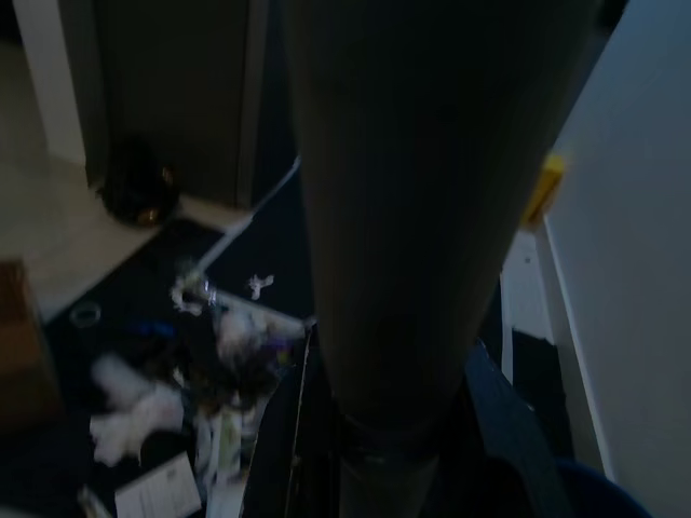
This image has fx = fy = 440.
Pixel column 418, row 384 — depth? No need to be exact.
7 cm
Tell me how far into the scene pixel column 324, row 331 sits, measured from the camera. No need to be exact.
6 cm
Could you check which is nearer to the camera, pixel column 89, row 434 or pixel column 481, row 387?
pixel column 481, row 387
Estimate depth: pixel column 154, row 423. No need to be exact.
88 cm
does the camera sit more than 190 cm from pixel column 278, row 366
Return a boolean.
false
